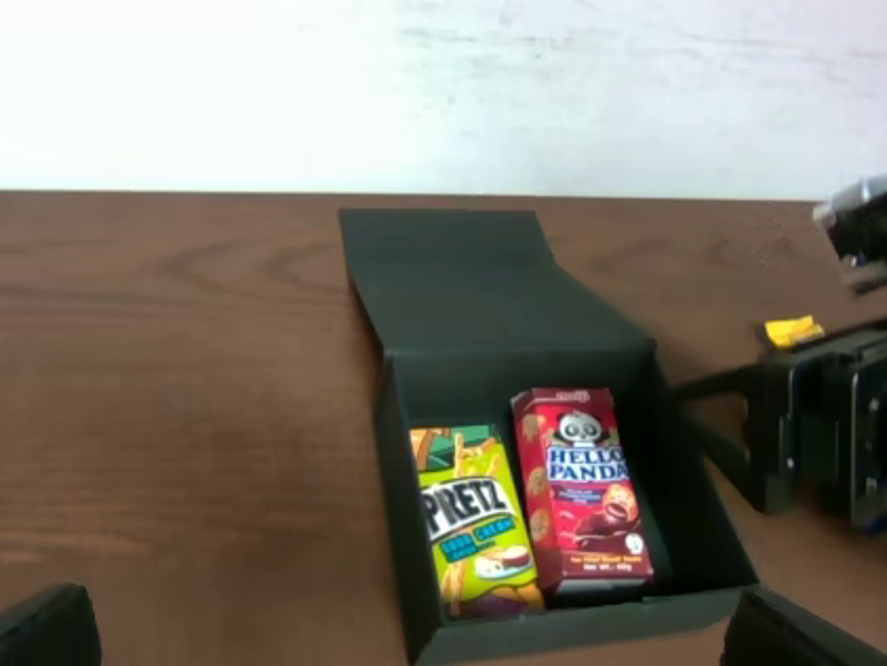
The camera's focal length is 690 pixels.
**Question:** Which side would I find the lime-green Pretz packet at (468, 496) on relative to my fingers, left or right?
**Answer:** right

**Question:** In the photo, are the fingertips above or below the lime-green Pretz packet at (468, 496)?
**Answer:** below

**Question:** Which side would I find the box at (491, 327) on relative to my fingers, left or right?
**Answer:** right

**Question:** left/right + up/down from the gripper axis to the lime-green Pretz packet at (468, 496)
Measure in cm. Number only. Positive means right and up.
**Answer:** (4.2, -19.4)

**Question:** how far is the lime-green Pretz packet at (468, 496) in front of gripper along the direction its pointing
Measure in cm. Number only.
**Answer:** 30.1

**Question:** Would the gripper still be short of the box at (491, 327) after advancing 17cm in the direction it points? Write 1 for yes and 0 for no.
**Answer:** 1

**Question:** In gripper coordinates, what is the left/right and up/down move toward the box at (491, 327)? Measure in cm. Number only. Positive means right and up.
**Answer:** (6.4, -11.7)

